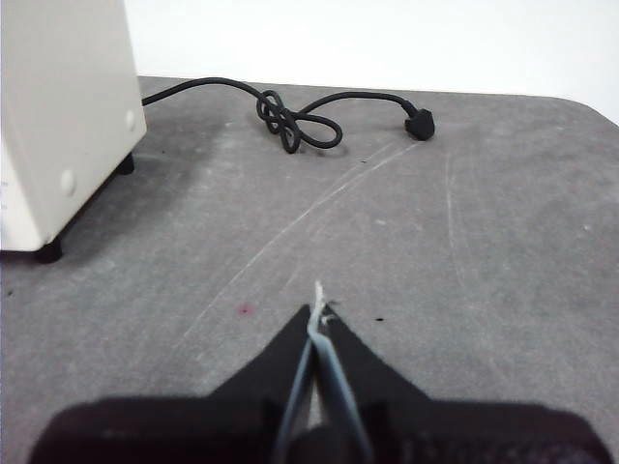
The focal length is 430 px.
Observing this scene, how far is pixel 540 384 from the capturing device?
0.251 metres

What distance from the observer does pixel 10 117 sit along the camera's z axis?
0.809ft

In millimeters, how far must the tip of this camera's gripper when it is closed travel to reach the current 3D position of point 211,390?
132

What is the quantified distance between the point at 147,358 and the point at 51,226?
11.6 cm

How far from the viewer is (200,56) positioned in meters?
0.711

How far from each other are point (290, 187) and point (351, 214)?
0.074m

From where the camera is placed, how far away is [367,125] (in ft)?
1.904

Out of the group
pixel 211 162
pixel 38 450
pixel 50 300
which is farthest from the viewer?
pixel 211 162

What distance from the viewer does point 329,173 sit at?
1.506 feet

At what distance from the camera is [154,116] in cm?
56.4

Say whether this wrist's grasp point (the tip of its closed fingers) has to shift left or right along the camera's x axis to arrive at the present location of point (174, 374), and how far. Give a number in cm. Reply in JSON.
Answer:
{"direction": "left", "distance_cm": 7.9}

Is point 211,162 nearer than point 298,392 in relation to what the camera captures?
No

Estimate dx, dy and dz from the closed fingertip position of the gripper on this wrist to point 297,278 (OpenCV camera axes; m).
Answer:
(-0.014, 0.009, 0.183)

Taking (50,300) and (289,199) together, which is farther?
(289,199)

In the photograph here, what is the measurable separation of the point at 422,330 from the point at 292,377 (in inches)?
8.34

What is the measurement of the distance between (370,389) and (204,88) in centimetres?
66.4

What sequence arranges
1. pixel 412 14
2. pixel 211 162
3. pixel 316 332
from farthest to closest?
pixel 412 14, pixel 211 162, pixel 316 332

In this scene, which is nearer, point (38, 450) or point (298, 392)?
point (38, 450)

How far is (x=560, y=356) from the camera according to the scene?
269mm

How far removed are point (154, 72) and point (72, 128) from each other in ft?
1.554

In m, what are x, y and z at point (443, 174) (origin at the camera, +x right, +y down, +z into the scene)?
(0.135, -0.060, 0.468)

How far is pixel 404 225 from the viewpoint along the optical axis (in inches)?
15.04

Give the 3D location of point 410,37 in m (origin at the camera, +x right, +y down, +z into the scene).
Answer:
(0.144, -0.300, 0.677)

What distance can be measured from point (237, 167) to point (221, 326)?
224 mm

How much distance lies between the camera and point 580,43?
0.665 m

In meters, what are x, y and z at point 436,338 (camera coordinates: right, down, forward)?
(0.075, 0.068, 0.275)

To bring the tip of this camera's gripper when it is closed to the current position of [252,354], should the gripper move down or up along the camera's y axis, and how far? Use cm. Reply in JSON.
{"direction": "down", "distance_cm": 4.7}
